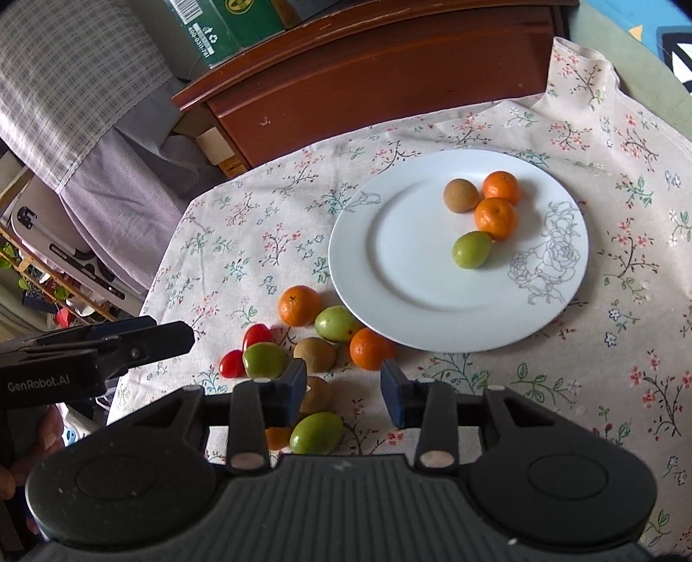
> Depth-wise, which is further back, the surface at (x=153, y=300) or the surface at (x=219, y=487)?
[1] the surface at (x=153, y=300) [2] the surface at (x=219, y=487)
1
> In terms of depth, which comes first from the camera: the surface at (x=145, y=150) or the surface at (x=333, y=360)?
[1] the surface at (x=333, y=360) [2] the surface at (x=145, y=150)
1
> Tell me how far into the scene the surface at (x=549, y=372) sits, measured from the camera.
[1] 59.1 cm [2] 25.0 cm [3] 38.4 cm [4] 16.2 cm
4
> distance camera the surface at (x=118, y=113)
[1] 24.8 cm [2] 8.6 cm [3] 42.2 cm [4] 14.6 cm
3
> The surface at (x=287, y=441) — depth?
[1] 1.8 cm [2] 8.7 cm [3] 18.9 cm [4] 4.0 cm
3
